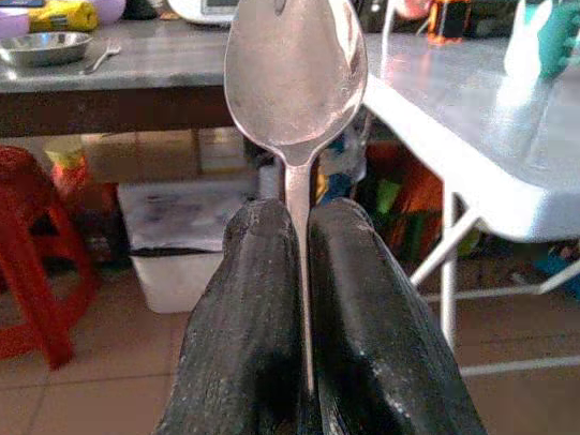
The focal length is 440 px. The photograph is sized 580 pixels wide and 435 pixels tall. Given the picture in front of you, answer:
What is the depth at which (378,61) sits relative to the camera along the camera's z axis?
697 millimetres

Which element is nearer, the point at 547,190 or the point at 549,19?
the point at 547,190

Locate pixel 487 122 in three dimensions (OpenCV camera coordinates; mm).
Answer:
(202, -98, 446)

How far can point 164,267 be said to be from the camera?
1096mm

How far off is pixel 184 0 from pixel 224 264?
3.265 feet

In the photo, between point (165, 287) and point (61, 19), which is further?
point (165, 287)

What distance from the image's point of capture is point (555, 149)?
0.387 metres

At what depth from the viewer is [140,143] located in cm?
115.8

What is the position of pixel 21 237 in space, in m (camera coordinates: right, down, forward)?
(-0.567, 0.042, 0.889)

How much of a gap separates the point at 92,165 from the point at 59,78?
1.973 feet

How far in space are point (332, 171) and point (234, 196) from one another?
0.308 metres

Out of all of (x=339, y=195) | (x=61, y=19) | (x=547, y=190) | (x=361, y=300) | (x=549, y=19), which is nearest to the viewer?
(x=361, y=300)

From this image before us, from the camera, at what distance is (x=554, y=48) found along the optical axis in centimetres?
55.7

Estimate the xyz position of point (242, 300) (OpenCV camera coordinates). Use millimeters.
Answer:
(-7, 12, 64)

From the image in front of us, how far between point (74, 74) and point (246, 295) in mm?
674

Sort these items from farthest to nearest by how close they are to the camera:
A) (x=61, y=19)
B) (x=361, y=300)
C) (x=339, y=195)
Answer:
(x=339, y=195) → (x=61, y=19) → (x=361, y=300)

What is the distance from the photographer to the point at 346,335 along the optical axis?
62 mm

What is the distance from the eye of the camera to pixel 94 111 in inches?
24.88

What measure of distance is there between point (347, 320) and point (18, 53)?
0.748m

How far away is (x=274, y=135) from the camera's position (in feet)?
0.408

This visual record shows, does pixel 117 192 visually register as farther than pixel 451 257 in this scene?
Yes

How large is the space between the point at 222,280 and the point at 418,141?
0.435m

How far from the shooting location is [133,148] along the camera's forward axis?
115.9 centimetres
